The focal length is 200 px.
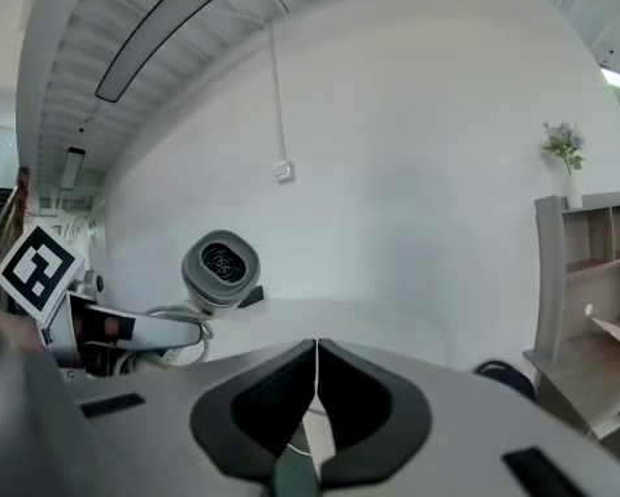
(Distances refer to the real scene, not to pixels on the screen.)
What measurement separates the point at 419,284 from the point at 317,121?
80.3 centimetres

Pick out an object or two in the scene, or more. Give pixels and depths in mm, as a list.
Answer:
- hair dryer [219, 267]: 163 mm

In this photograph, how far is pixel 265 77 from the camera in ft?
2.87

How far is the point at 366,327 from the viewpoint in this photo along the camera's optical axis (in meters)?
0.50

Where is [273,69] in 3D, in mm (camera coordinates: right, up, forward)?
(-216, 1004, 853)

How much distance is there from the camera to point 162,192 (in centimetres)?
128.0

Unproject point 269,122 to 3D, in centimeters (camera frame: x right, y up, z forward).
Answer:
(-21.0, 63.4, 87.2)

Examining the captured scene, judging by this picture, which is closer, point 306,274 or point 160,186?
point 306,274

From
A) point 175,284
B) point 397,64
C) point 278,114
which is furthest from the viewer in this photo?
point 175,284

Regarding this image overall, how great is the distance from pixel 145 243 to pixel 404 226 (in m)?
1.93

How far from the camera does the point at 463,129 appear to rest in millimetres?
549

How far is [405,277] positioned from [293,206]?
53.7 cm

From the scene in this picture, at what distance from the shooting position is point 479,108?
0.51 meters

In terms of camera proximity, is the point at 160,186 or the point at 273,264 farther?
the point at 160,186

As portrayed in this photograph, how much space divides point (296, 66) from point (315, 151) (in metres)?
0.55

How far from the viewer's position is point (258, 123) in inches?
35.32

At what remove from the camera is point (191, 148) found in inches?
44.42

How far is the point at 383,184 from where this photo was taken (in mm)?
689
